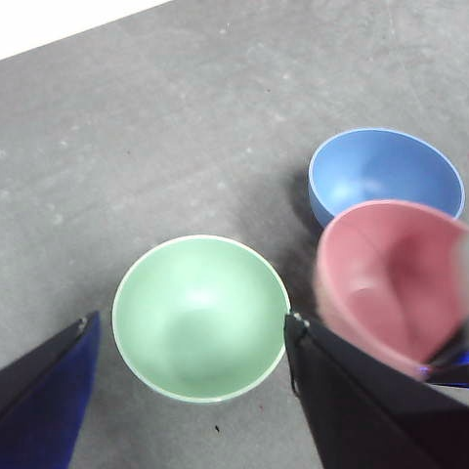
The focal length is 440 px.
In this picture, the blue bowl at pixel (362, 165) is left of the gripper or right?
Right!
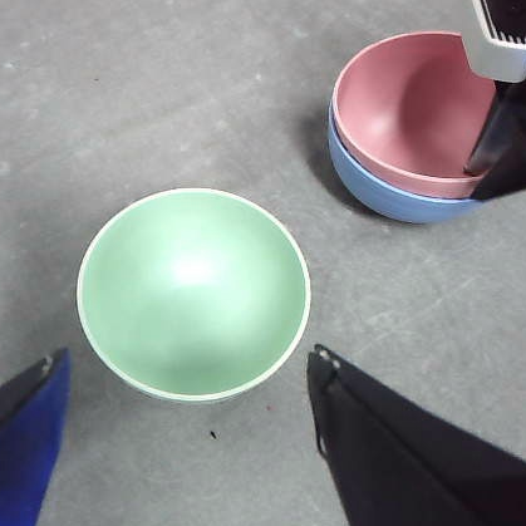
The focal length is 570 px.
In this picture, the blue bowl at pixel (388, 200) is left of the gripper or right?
Right!
